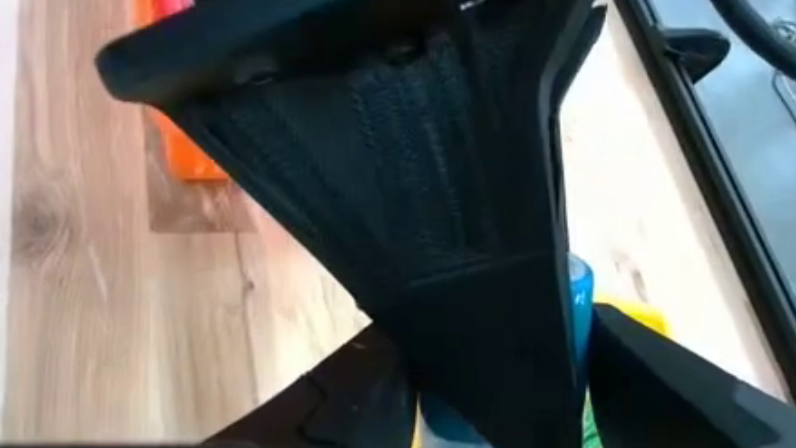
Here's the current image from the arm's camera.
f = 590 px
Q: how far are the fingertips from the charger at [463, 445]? roughly 2.2 cm
